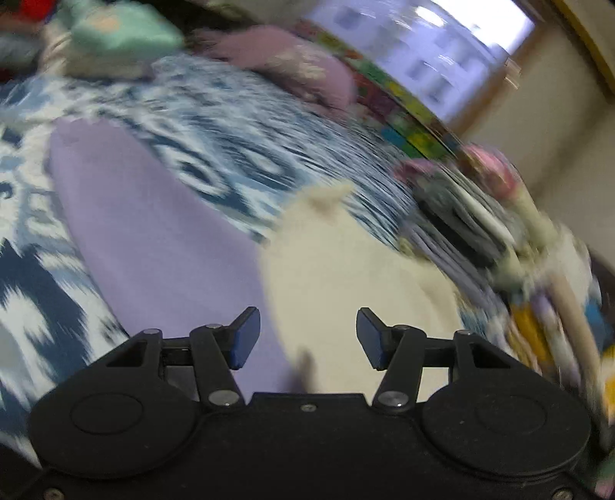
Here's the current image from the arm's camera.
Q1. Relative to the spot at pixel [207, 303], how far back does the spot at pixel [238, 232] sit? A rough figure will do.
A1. 73mm.

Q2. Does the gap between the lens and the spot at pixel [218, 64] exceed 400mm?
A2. Yes.

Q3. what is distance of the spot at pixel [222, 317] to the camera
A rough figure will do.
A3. 187mm.

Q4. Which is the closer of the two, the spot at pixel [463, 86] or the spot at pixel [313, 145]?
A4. The spot at pixel [313, 145].

